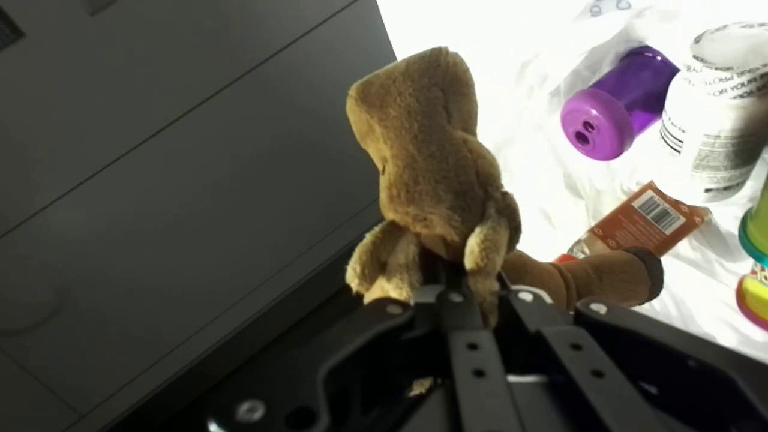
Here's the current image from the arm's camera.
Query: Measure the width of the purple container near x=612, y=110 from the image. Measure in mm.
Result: 39 millimeters.
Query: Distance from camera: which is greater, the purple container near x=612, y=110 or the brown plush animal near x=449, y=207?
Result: The purple container.
